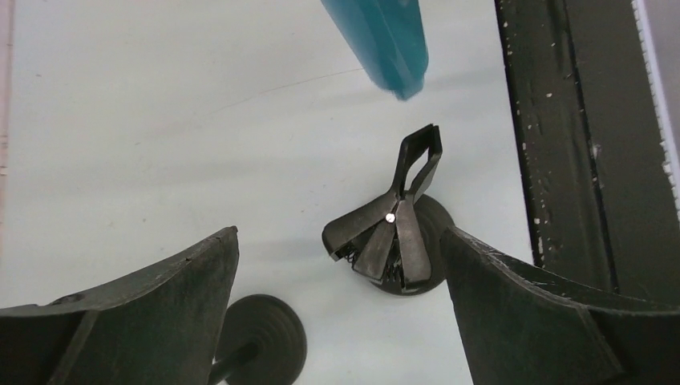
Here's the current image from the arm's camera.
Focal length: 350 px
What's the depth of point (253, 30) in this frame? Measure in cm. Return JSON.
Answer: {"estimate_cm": 44.4}
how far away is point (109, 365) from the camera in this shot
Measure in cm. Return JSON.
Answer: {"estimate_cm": 6.7}
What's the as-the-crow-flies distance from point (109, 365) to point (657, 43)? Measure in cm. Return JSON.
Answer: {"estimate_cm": 47.6}
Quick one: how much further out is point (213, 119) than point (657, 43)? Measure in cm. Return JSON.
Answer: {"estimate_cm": 10.9}
